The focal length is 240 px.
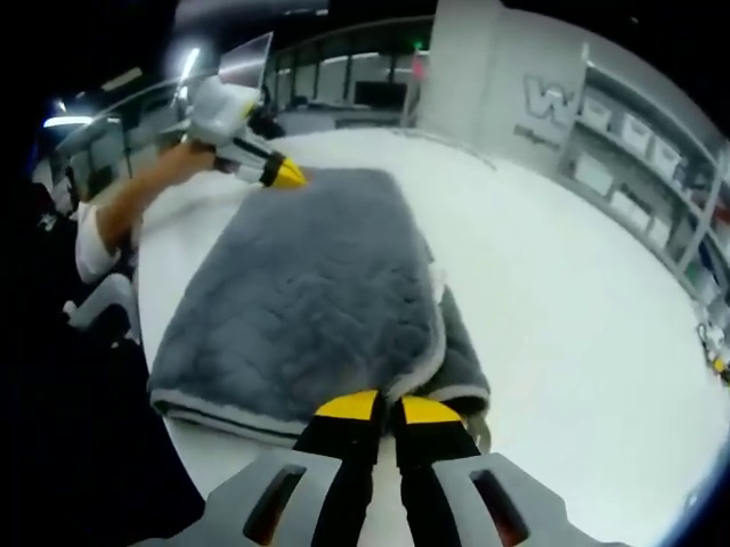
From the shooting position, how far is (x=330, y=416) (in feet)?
0.26

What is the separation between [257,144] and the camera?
0.811 feet

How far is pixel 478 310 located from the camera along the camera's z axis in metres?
0.18

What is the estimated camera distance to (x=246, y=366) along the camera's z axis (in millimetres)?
112

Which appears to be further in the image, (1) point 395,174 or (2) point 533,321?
(1) point 395,174

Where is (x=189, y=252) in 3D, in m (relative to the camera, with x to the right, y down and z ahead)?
(-0.201, -0.033, 0.196)

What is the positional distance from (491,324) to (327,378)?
0.428 feet

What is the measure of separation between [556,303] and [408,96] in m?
2.88

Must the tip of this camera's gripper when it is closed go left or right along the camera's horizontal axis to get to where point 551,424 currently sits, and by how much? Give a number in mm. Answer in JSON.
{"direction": "right", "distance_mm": 106}

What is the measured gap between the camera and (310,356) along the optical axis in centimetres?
12.3

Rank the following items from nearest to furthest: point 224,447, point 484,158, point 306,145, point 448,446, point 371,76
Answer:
1. point 448,446
2. point 224,447
3. point 306,145
4. point 484,158
5. point 371,76

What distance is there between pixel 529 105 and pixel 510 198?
2400 mm

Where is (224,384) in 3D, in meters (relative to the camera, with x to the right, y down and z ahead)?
(-0.084, 0.054, 0.102)

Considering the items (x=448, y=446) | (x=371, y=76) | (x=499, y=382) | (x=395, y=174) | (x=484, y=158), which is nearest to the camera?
(x=448, y=446)

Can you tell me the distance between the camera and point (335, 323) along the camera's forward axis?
0.455ft

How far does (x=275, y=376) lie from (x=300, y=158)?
0.47 m

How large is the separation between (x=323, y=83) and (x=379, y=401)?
17.404ft

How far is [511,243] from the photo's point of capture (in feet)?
0.91

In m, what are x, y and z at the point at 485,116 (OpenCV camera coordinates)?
(1.148, -1.829, 1.997)

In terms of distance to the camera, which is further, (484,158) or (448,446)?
(484,158)

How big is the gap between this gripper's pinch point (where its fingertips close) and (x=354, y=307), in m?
0.05

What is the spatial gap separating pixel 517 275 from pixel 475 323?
0.10 m

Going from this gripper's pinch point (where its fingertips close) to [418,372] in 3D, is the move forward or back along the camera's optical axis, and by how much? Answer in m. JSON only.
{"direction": "back", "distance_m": 0.020}

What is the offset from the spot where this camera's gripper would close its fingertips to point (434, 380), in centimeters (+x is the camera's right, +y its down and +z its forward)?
(1.4, -0.9, -2.0)

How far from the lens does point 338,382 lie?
0.11 metres

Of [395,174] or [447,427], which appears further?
[395,174]

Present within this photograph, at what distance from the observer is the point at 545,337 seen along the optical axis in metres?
0.17
